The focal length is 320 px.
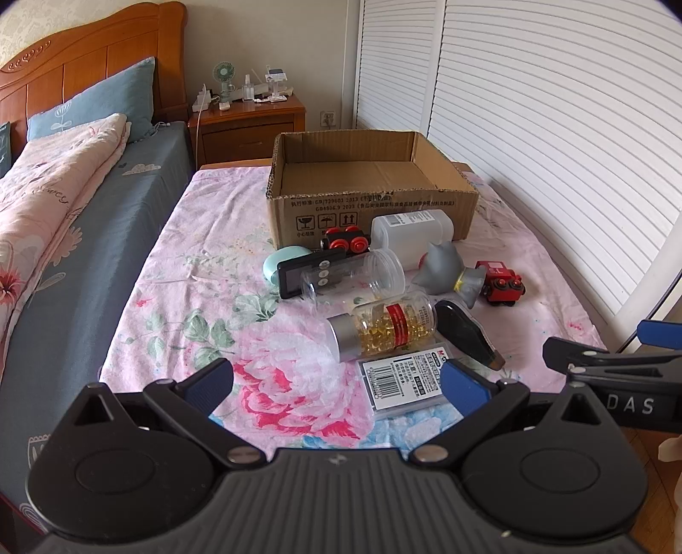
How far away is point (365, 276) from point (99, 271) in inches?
18.92

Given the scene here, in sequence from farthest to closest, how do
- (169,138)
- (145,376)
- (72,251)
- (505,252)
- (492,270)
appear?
(169,138)
(72,251)
(505,252)
(492,270)
(145,376)

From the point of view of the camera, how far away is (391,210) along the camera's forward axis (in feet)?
1.141

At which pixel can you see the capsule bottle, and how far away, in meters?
[382, 330], 0.254 meters

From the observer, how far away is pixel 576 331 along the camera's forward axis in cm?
29.6

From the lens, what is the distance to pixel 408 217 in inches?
12.92

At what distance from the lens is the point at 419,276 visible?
12.95 inches

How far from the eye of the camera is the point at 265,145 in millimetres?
1177

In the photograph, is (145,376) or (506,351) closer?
(145,376)

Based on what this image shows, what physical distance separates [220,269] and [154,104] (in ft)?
3.959

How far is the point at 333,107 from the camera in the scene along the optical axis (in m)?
1.496

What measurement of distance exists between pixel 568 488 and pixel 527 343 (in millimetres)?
294

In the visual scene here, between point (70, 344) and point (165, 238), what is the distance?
22.7cm

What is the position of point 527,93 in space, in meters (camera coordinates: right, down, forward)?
(0.383, -0.389, 0.469)

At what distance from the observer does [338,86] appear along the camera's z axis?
141.6 centimetres

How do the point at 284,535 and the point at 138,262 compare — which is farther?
the point at 138,262

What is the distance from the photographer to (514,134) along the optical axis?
54.6cm

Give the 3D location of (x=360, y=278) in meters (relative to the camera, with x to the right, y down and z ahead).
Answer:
(0.025, -0.008, 0.347)
